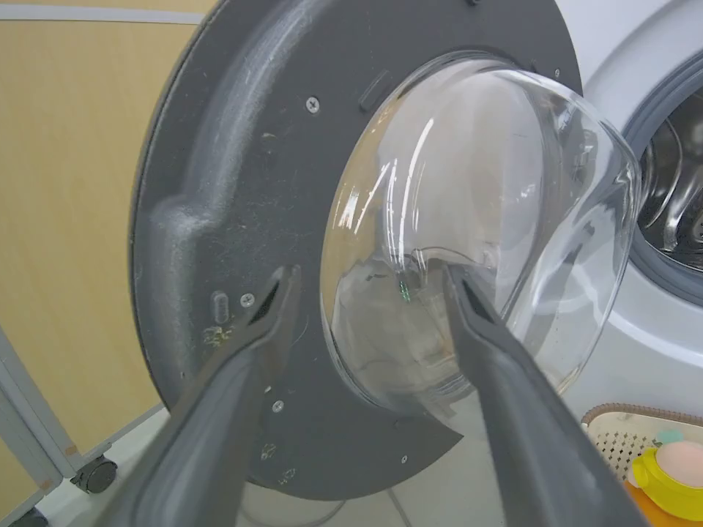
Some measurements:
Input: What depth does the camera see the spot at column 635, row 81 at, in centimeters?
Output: 37.5 cm
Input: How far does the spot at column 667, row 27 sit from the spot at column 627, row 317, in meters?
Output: 0.373 m
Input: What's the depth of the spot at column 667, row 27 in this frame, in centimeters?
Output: 33.8 cm
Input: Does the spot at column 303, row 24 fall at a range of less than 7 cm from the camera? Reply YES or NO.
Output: NO
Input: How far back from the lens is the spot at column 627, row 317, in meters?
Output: 0.487 m
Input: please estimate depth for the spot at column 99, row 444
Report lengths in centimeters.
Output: 68.7 cm
